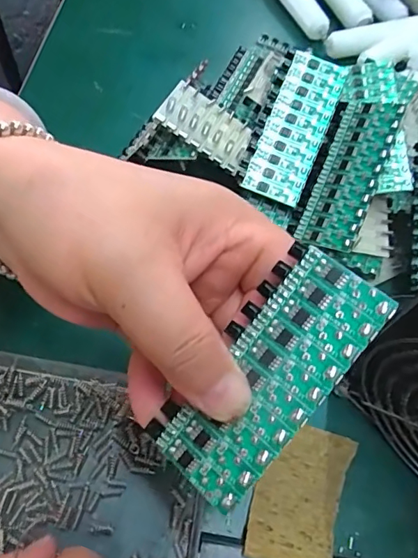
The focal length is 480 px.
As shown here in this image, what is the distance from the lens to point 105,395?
0.746ft

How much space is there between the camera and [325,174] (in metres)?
0.249

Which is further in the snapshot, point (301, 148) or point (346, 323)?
point (301, 148)

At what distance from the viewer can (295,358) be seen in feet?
0.472

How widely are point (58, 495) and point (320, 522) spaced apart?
116 millimetres

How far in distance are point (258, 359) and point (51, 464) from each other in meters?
0.124

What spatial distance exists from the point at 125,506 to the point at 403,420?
126 mm

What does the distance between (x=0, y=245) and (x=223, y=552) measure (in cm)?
15.2

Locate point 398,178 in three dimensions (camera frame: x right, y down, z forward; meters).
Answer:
(0.094, -0.050, 0.243)

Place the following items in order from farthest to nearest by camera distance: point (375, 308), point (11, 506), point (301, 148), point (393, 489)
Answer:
point (301, 148) > point (393, 489) > point (11, 506) > point (375, 308)

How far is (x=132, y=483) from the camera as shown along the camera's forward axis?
0.214 metres

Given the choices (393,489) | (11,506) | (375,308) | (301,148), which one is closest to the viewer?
(375,308)

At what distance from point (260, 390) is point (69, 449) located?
0.117 meters

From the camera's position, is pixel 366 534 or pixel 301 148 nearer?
pixel 366 534

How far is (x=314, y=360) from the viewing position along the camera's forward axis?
0.466 ft

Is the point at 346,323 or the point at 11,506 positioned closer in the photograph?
the point at 346,323

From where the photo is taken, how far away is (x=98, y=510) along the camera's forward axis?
0.684 feet

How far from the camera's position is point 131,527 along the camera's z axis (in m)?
0.207

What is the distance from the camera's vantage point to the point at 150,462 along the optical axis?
218mm

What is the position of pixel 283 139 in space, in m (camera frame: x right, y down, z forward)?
(0.039, -0.073, 0.254)

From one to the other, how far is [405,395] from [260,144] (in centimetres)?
14.0

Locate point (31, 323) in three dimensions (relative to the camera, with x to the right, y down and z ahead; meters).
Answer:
(-0.095, 0.024, 0.257)

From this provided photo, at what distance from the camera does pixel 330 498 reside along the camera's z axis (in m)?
0.217
